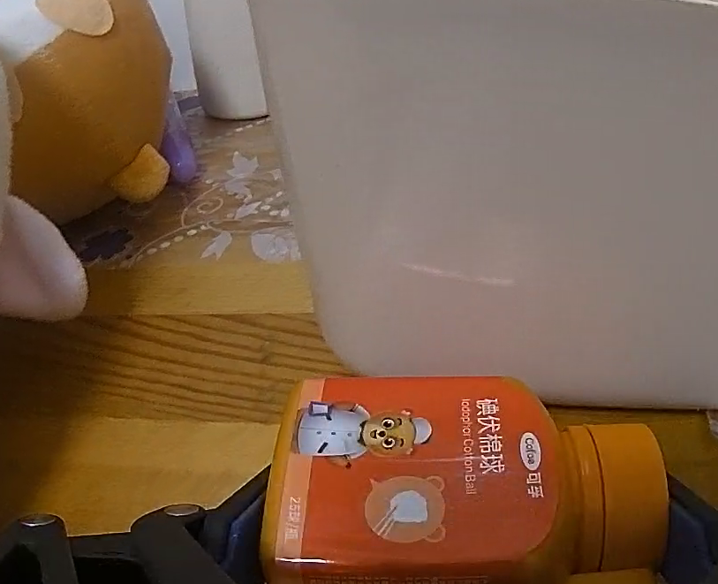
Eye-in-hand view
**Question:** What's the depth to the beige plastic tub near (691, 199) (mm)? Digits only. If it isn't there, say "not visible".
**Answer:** 118

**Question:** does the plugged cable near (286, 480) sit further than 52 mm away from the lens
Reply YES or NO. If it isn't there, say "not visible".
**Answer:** not visible

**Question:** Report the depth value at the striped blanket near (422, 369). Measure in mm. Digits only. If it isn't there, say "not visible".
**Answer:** not visible

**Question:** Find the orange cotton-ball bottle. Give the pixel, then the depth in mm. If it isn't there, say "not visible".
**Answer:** (434, 501), 109 mm

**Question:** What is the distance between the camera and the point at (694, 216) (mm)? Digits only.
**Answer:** 120

